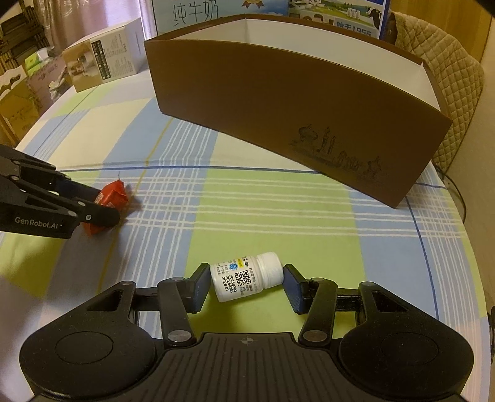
Q1. From this photo, how wide is the white pill bottle in millimeters? Reply in plain English.
A1. I'd say 23 millimeters.

Q2. How long do you think the white pill bottle is in millimeters? Reply in plain English.
A2. Around 42 millimeters, longest side.

Q3. How far away from the viewer does the brown cardboard box at pixel (334, 99) sit in millimeters? Reply in plain English.
A3. Close to 164 millimeters.

